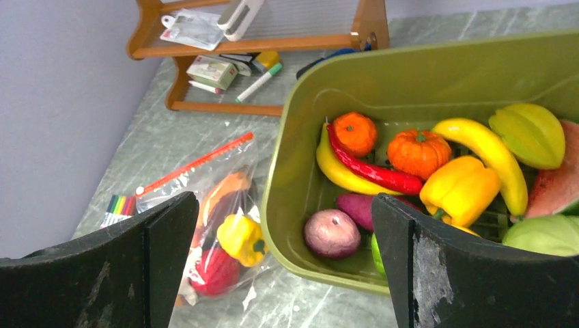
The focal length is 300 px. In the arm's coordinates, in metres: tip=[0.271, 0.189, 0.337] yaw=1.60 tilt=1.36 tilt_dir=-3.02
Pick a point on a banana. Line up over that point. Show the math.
Banana: pixel (463, 131)
Spot straight below the gripper: (376, 273)
Offset right in the image ~ 0.141 m
Offset up in the image ~ 0.164 m
Image right, in the arm's axes = (cos(yaw), sin(yaw)) = (cos(1.60), sin(1.60)) = (-0.029, 1.000)
Image up, in the arm's axes = (-sin(yaw), cos(yaw)) = (-1.000, -0.029)
Move = offset right * image right + offset up * image up = 0.141 * (-0.029, 1.000) + 0.164 * (-1.000, -0.029) = (-0.168, 0.136) m
New position = tip + move = (0.271, 0.189) + (-0.168, 0.136) = (0.103, 0.325) m
Length of the move = sqrt((-0.168)**2 + 0.136**2) = 0.216 m
Already lined up (within 0.02 m)? 0.216 >= 0.02, so no
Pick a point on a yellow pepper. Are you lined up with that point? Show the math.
Yellow pepper: pixel (459, 191)
Spot straight below the gripper: (376, 273)
Offset right in the image ~ 0.115 m
Offset up in the image ~ 0.075 m
Image right, in the arm's axes = (cos(yaw), sin(yaw)) = (cos(1.60), sin(1.60)) = (-0.029, 1.000)
Image up, in the arm's axes = (-sin(yaw), cos(yaw)) = (-1.000, -0.029)
Move = offset right * image right + offset up * image up = 0.115 * (-0.029, 1.000) + 0.075 * (-1.000, -0.029) = (-0.078, 0.113) m
New position = tip + move = (0.271, 0.189) + (-0.078, 0.113) = (0.193, 0.302) m
Length of the move = sqrt((-0.078)**2 + 0.113**2) = 0.137 m
Lined up (within 0.02 m)? 0.137 >= 0.02, so no
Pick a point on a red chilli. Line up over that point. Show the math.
Red chilli: pixel (403, 182)
Spot straight below the gripper: (376, 273)
Offset right in the image ~ 0.056 m
Offset up in the image ~ 0.099 m
Image right, in the arm's axes = (cos(yaw), sin(yaw)) = (cos(1.60), sin(1.60)) = (-0.029, 1.000)
Image up, in the arm's axes = (-sin(yaw), cos(yaw)) = (-1.000, -0.029)
Move = offset right * image right + offset up * image up = 0.056 * (-0.029, 1.000) + 0.099 * (-1.000, -0.029) = (-0.101, 0.053) m
New position = tip + move = (0.271, 0.189) + (-0.101, 0.053) = (0.170, 0.242) m
Length of the move = sqrt((-0.101)**2 + 0.053**2) = 0.114 m
Already lined up (within 0.02 m)? 0.114 >= 0.02, so no
